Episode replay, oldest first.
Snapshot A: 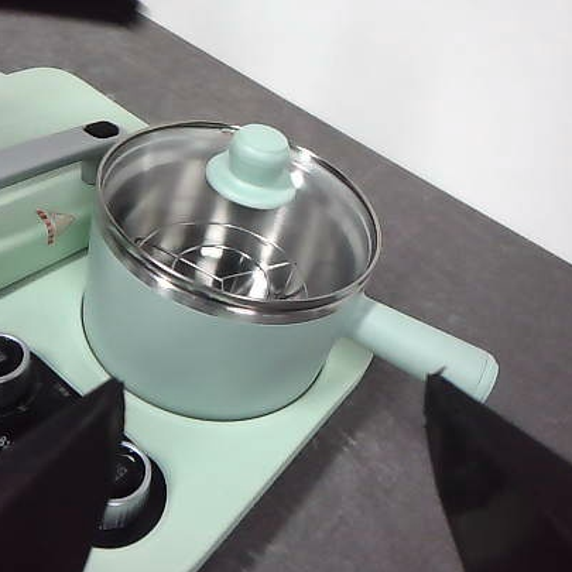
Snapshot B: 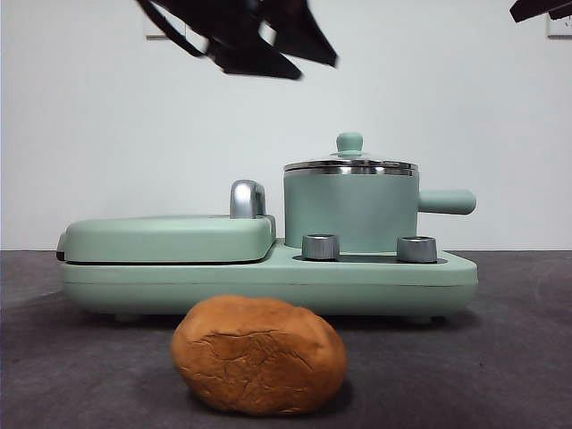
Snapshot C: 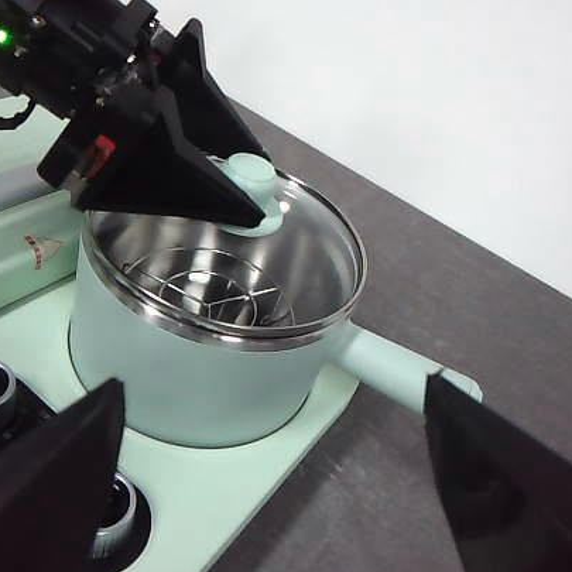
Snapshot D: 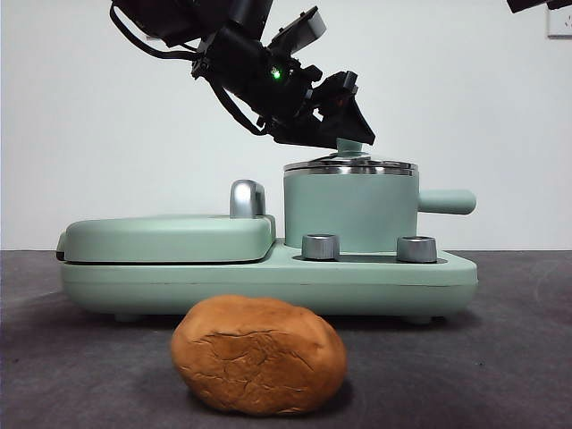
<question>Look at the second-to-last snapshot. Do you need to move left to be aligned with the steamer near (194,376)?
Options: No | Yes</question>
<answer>Yes</answer>
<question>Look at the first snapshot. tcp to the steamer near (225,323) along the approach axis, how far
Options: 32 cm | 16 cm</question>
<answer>16 cm</answer>
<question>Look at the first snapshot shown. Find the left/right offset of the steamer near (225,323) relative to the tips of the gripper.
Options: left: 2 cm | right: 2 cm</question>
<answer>left: 2 cm</answer>
